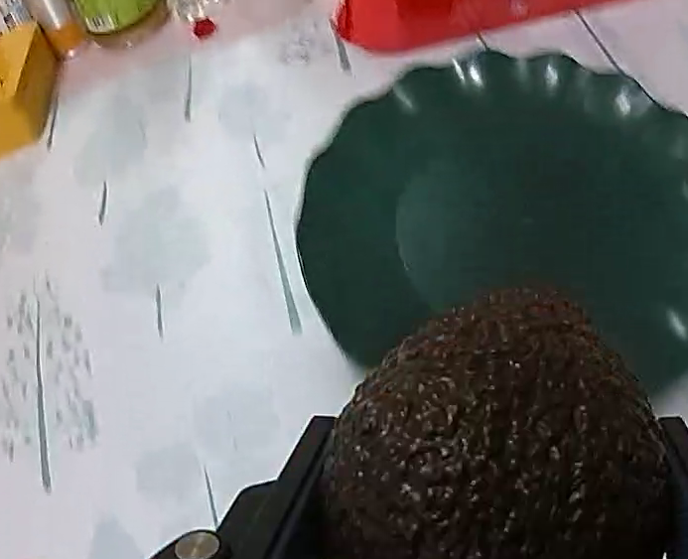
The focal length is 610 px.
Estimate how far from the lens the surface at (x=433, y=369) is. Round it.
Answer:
~9 centimetres
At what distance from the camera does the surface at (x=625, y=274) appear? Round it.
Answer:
~29 centimetres
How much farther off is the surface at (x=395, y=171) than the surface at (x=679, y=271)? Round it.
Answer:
~6 centimetres
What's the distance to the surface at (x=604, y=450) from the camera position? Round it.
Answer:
~8 centimetres
